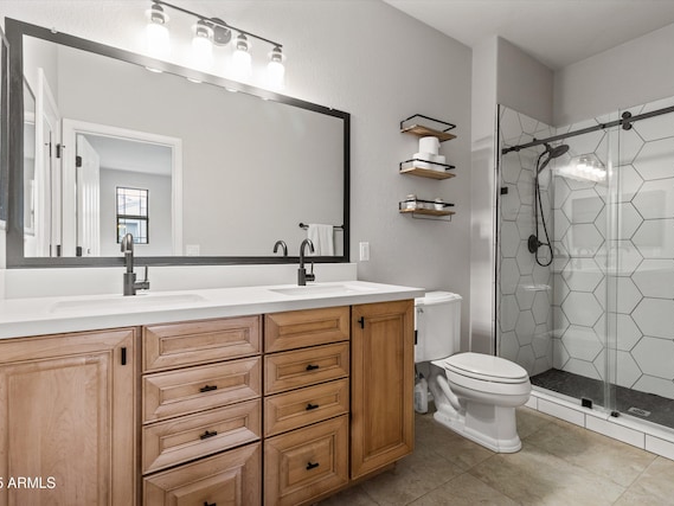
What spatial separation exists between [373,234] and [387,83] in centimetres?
99

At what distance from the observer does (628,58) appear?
2770 mm

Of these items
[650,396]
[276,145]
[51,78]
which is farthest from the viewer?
[650,396]

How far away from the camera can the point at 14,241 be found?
1.37 m

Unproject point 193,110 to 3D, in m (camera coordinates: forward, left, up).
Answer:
(1.72, 0.66, 0.66)

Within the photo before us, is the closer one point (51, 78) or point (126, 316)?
point (126, 316)

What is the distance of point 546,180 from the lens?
2771 mm

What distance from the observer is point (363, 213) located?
227 centimetres

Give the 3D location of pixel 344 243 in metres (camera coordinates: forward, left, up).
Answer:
(2.17, -0.04, 0.06)

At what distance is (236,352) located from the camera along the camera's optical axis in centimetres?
125

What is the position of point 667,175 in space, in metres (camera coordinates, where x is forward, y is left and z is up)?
(2.38, -2.21, 0.51)

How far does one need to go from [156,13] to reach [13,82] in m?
0.60

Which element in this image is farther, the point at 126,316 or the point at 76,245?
the point at 76,245

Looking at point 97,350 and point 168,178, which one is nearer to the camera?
point 97,350

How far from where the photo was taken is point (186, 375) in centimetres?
117

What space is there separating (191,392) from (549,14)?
3072mm

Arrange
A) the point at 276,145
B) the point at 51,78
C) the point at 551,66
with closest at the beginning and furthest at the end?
the point at 51,78 < the point at 276,145 < the point at 551,66

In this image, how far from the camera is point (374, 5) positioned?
2319 mm

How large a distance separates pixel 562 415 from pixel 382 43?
2674 mm

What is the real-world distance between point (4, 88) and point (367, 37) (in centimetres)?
184

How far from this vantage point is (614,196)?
2.42 metres

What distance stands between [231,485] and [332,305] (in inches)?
27.4

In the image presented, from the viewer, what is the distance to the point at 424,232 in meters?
2.56
